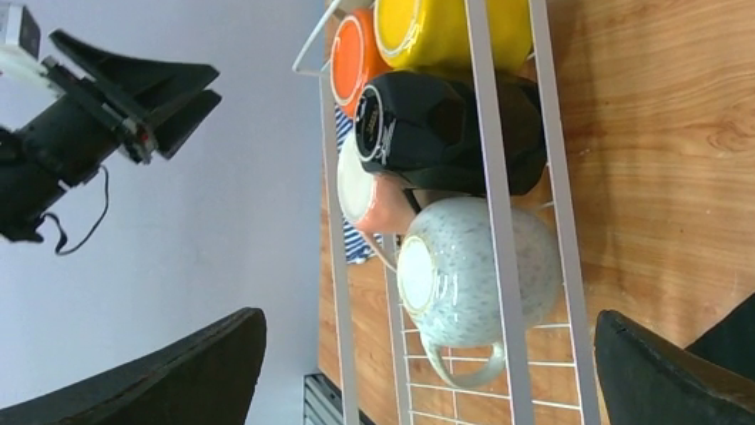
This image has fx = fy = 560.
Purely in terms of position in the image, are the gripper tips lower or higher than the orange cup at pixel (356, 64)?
Lower.
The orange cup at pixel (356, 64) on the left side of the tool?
Yes.
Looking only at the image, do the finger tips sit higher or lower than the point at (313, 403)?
Higher.
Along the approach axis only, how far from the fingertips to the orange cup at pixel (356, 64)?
11.8 in.
